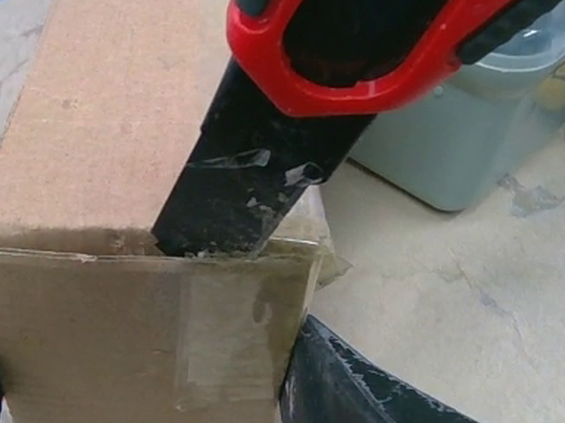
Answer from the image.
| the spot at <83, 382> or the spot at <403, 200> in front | the spot at <83, 382> |
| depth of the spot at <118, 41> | 0.14 meters |
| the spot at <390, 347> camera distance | 0.31 meters |
